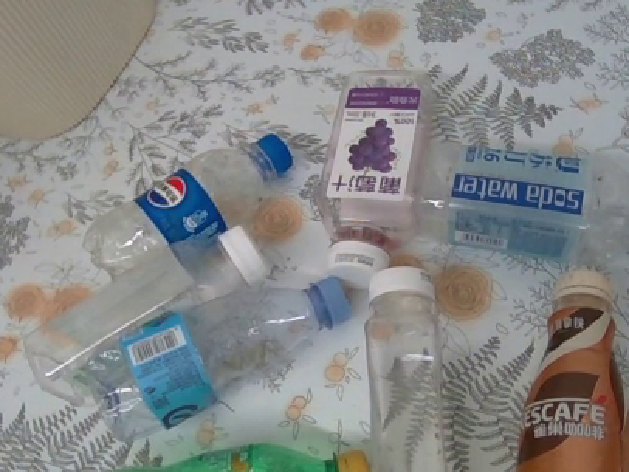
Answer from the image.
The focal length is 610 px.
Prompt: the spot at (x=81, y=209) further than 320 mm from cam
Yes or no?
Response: Yes.

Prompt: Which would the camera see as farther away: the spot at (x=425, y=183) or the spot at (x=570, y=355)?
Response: The spot at (x=425, y=183).

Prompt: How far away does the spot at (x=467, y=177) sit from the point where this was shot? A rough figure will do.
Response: 372 mm.

